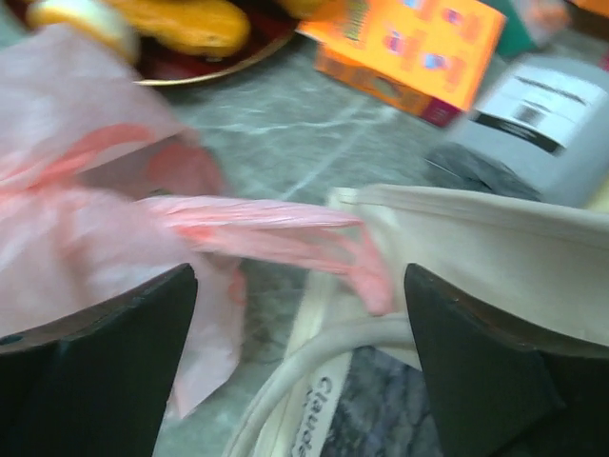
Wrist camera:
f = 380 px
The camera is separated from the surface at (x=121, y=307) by 10 centimetres.
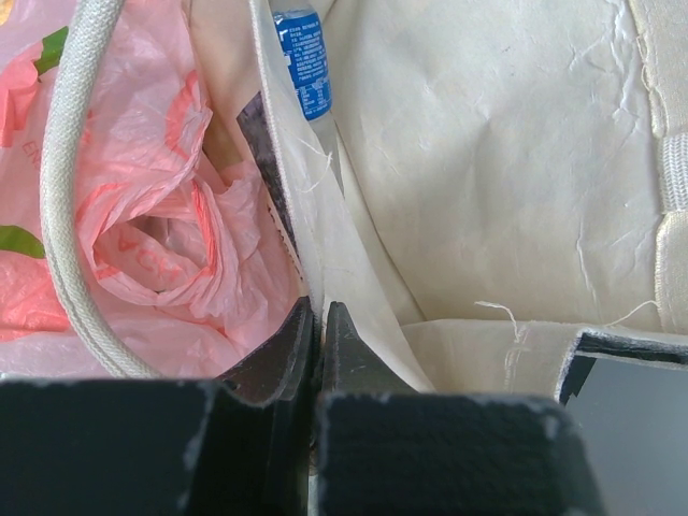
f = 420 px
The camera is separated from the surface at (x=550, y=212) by 29 centimetres.
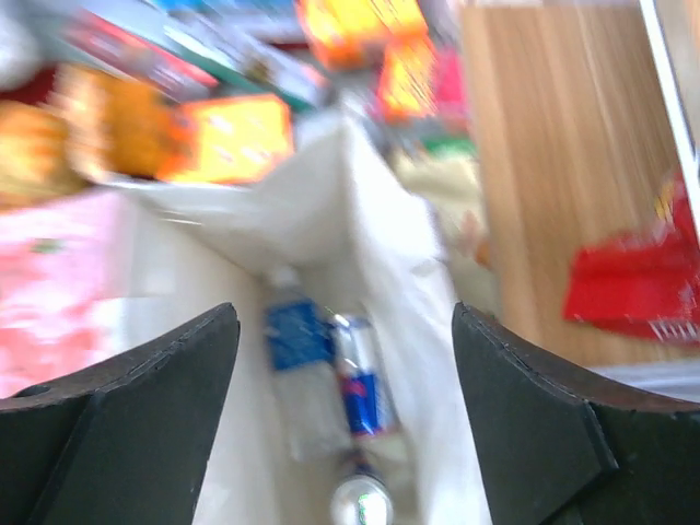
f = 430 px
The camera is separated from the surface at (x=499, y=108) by 31 centimetres.
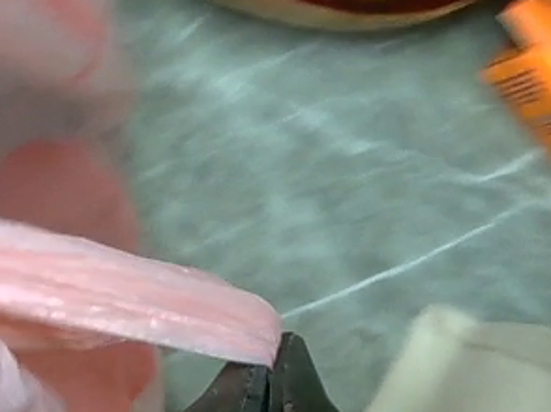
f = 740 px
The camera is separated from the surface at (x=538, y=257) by 36 centimetres.
